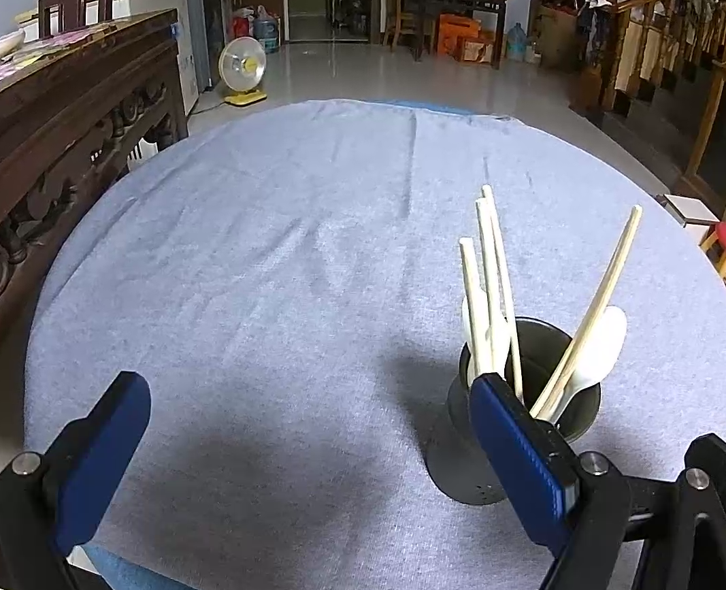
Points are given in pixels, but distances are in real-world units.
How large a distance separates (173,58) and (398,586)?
3.142ft

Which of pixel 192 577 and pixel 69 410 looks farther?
pixel 69 410

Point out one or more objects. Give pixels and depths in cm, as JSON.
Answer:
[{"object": "grey cloth", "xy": [273, 271], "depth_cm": 39.4}, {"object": "holder", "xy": [580, 407], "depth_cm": 19.8}]

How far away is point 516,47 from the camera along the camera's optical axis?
3.863 m

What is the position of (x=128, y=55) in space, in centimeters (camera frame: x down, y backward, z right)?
(-38.7, -51.5, -37.1)

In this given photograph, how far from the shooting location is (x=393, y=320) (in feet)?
1.183

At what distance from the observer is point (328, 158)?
56.4cm

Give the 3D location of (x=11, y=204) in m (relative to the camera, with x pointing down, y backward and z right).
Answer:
(-0.083, -0.292, -0.338)

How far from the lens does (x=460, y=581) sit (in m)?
0.199

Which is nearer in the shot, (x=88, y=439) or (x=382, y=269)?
(x=88, y=439)

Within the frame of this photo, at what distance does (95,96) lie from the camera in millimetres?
438

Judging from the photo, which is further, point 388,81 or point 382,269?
point 388,81

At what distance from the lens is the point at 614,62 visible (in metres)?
2.360

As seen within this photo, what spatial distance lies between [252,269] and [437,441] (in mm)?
245

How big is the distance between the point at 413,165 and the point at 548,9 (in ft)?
15.439

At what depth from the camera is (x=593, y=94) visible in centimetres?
263.4

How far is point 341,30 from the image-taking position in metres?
4.141

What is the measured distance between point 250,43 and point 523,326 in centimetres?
256.6
